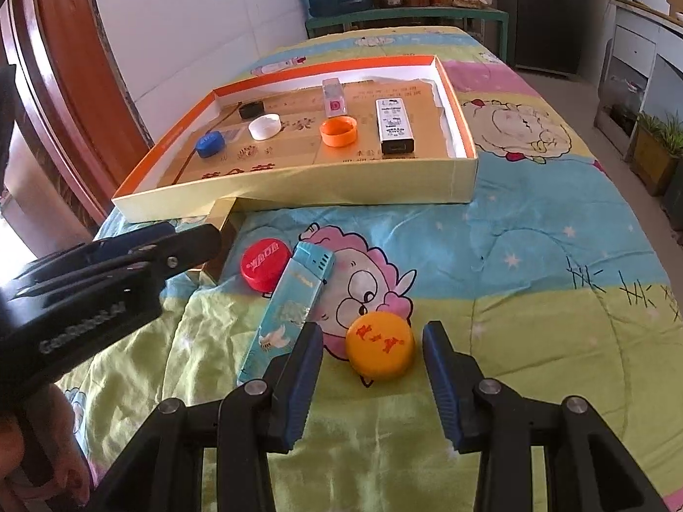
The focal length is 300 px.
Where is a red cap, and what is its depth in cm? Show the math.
Pixel: (262, 264)
Opposite edges: (250, 289), (275, 238)
Size in the image = √((275 - 250)² + (289 - 238)²) = 57 px
Real size ≈ 3.1 cm
Depth = focal length × real size / size in the image = 300 × 3.1 / 57 = 16.3 cm
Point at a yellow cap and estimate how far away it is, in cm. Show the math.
Pixel: (379, 346)
Opposite edges: (346, 354), (414, 336)
Size in the image = √((414 - 346)² + (354 - 336)²) = 70 px
Real size ≈ 3.0 cm
Depth = focal length × real size / size in the image = 300 × 3.0 / 70 = 12.9 cm
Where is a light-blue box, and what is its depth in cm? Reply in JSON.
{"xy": [290, 307], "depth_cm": 13.7}
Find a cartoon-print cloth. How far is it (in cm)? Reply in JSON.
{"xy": [525, 253], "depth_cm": 15.3}
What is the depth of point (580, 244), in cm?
15.1
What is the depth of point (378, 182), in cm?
17.2
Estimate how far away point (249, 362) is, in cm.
11.9
